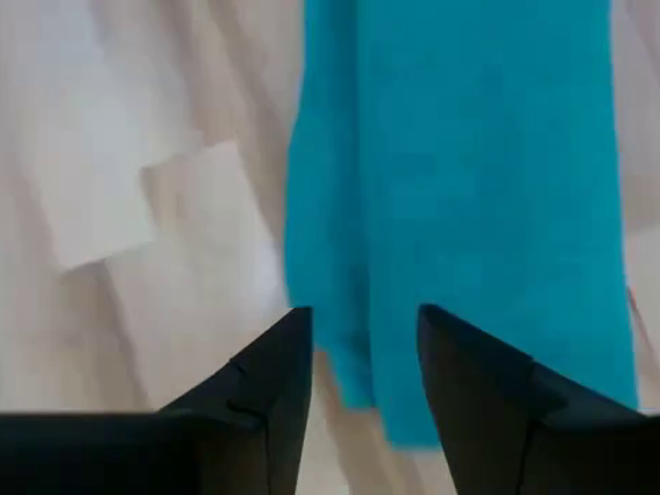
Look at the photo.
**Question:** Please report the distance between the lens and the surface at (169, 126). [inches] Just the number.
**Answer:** 6.9

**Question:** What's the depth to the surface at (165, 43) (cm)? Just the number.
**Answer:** 17.8

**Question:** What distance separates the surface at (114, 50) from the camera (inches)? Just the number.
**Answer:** 7.0

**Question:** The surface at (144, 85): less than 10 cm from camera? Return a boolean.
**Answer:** False

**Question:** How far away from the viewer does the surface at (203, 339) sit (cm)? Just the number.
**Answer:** 17.2

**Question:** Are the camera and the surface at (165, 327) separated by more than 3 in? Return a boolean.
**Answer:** True

